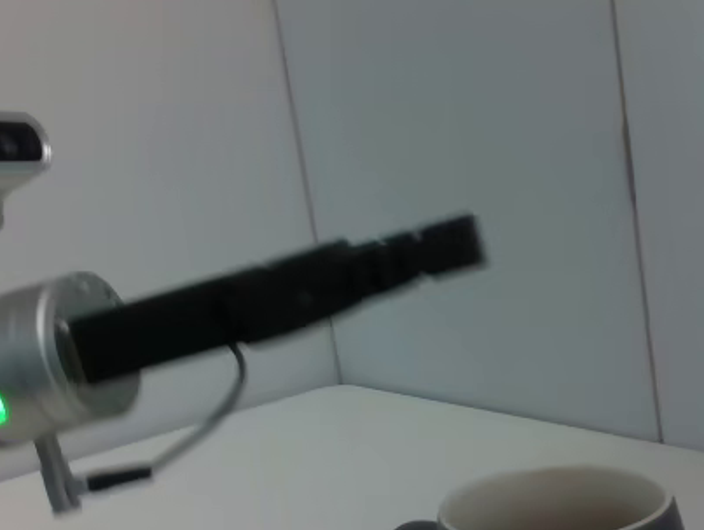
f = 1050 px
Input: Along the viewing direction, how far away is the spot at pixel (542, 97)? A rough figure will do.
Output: 28 in
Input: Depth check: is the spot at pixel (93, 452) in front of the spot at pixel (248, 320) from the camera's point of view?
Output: no
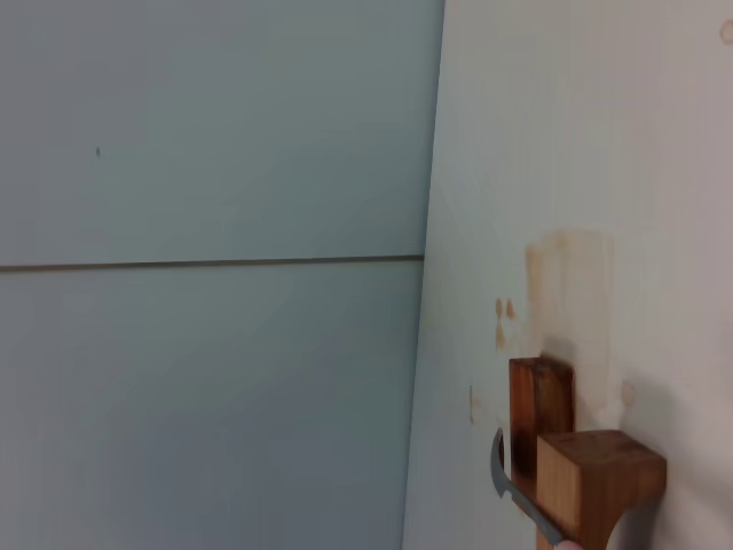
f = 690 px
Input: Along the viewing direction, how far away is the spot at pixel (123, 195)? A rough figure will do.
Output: 18 in
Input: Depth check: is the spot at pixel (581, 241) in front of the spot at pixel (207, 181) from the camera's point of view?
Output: yes
